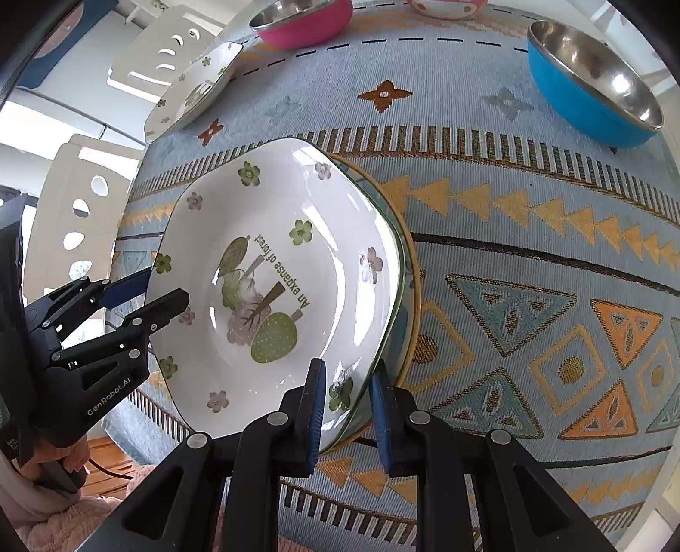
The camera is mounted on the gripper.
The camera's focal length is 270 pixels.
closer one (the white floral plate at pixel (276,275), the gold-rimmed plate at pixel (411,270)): The gold-rimmed plate.
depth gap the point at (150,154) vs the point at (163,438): 0.101 m.
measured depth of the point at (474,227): 0.141 m.
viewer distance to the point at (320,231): 0.154 m.
